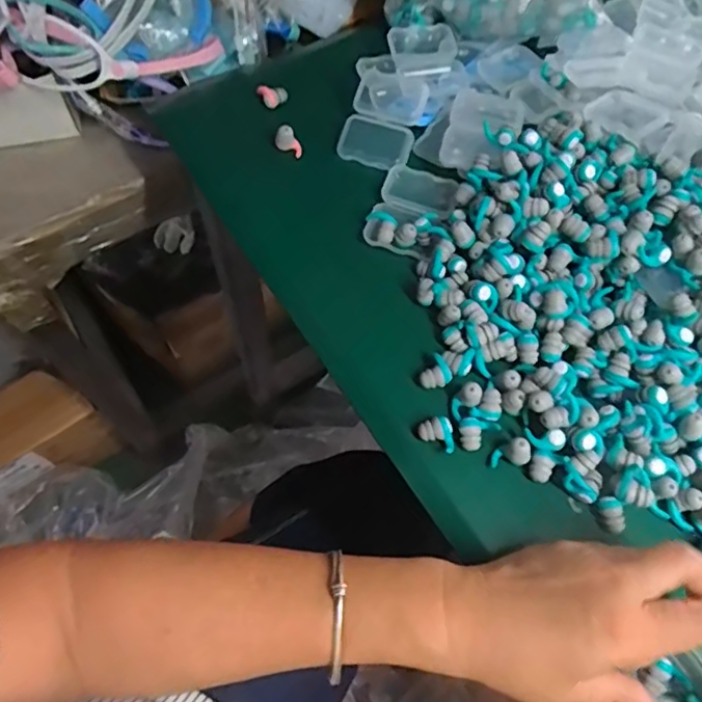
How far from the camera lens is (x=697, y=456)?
0.35 m

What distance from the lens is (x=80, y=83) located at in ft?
1.60

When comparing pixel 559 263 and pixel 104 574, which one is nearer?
pixel 104 574

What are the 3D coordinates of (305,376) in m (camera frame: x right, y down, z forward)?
(-0.079, 0.045, 1.032)

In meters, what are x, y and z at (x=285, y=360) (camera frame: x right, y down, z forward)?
(-0.110, 0.016, 0.980)

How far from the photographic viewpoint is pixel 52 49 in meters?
0.48

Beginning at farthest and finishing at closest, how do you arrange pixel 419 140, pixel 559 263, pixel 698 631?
pixel 419 140 > pixel 559 263 > pixel 698 631

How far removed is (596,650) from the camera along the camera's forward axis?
25.9 centimetres

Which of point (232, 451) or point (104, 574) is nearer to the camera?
point (104, 574)

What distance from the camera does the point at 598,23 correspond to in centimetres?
48.4

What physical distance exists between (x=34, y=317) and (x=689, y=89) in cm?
62.4

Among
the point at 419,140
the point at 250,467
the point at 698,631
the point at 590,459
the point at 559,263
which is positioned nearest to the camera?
the point at 698,631

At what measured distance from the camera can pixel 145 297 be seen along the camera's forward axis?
2.860 ft

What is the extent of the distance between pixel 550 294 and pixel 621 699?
0.22 meters

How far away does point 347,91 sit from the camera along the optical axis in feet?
1.50

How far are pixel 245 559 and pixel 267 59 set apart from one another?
432 millimetres

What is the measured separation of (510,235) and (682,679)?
0.890 feet

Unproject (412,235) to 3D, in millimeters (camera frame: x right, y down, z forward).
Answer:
(43, -80, 408)

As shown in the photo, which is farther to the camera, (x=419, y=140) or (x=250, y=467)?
(x=250, y=467)

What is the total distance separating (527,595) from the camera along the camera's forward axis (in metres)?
0.28

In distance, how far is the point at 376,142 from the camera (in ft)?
1.49

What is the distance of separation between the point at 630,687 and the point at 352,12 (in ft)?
1.88

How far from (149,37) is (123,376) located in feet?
2.03
